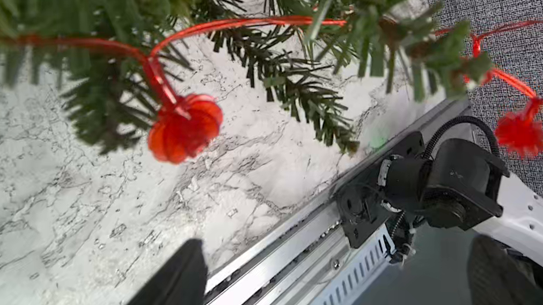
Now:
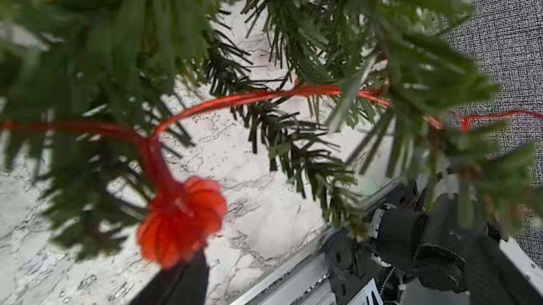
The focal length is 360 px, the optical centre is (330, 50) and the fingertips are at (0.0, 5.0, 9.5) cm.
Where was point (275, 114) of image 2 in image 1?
[269, 52]
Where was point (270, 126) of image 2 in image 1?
[265, 64]
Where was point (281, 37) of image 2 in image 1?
out of view
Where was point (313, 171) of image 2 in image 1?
[305, 99]
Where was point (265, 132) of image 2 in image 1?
[261, 69]
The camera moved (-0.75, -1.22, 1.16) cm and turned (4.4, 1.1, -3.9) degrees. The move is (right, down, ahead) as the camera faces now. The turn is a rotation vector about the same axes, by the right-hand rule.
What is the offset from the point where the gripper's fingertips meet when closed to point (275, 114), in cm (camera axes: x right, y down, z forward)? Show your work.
In image 1: (269, 52)
Lens distortion: small, but non-square pixels can throw off triangulation
Estimated depth: about 13.7 cm
Right of the camera = (x - centre x) * depth / focal length = (275 - 330) * 13.7 / 360 = -2.1 cm
Down from the camera = (y - centre y) * depth / focal length = (114 - 50) * 13.7 / 360 = 2.4 cm
Offset = (right, down, depth) - fingertips = (-2.1, 2.4, 13.7) - (0.0, 5.0, 9.5) = (-2.1, -2.6, 4.2) cm
If I closed now, would that point be between the fingertips? no
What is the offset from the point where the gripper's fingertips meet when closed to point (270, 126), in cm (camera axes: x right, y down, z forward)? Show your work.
In image 1: (265, 64)
Lens distortion: small, but non-square pixels can throw off triangulation
Estimated depth: about 13.3 cm
Right of the camera: about -2.2 cm
Down from the camera: about 2.6 cm
Offset = (right, down, depth) - fingertips = (-2.2, 2.6, 13.3) - (0.0, 5.0, 9.5) = (-2.2, -2.4, 3.8) cm
If I closed now, would that point be between the fingertips? no
